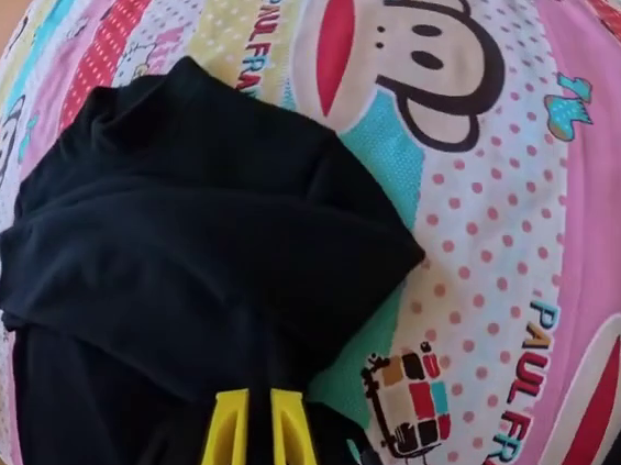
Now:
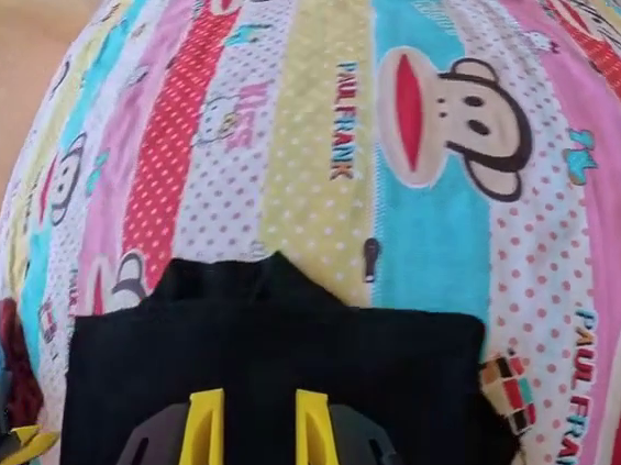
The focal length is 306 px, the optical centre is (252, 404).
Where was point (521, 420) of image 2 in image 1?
[429, 432]
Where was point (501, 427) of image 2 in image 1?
[403, 437]
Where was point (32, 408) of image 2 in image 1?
out of view
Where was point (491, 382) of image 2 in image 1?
[393, 383]
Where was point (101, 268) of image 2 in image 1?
hidden
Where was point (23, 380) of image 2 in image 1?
out of view
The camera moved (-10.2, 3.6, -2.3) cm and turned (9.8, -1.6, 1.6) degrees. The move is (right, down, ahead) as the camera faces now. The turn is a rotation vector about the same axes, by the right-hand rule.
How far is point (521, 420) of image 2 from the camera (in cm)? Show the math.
In image 1: (429, 432)
Lens distortion: too large to triangulate
Depth by eye ~ 21.5 cm
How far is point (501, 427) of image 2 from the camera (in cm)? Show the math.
In image 1: (403, 437)
Lens distortion: too large to triangulate
Depth by eye ~ 22.1 cm
